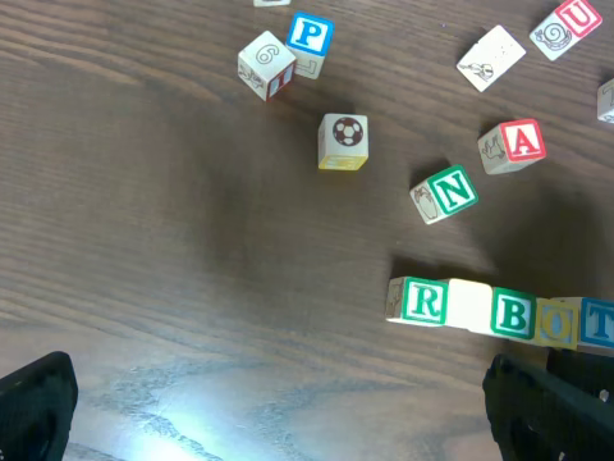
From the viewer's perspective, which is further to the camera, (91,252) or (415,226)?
(415,226)

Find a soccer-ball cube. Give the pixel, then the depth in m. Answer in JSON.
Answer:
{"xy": [344, 141], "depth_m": 0.284}

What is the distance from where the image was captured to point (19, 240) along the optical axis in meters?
0.27

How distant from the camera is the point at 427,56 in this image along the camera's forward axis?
1.126 ft

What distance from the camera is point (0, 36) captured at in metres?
0.29

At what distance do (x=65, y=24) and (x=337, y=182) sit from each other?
0.24 metres

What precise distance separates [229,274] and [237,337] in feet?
0.14

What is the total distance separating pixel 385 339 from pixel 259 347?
0.09 m

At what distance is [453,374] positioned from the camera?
11.72 inches

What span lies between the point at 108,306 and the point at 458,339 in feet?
0.80

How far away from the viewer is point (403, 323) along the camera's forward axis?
29.9cm

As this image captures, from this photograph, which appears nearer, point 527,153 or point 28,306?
point 28,306

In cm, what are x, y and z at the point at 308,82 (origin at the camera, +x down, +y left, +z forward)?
(-11.4, -0.1, 32.2)

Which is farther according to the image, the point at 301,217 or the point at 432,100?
the point at 432,100

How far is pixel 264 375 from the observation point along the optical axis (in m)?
0.28

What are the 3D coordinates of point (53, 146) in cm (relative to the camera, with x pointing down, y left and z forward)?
(-6.0, 18.1, 28.3)

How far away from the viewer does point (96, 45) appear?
0.30 m

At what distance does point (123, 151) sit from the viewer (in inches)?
11.41
